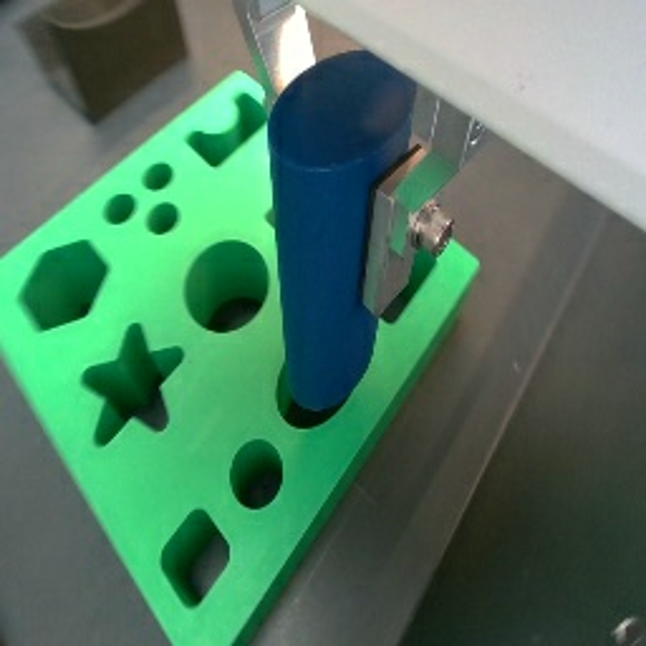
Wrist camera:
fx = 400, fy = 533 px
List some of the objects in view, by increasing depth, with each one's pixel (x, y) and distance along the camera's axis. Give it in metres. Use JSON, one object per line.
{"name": "green shape sorter board", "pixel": [140, 329], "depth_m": 0.237}
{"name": "dark brown block", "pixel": [97, 54], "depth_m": 0.353}

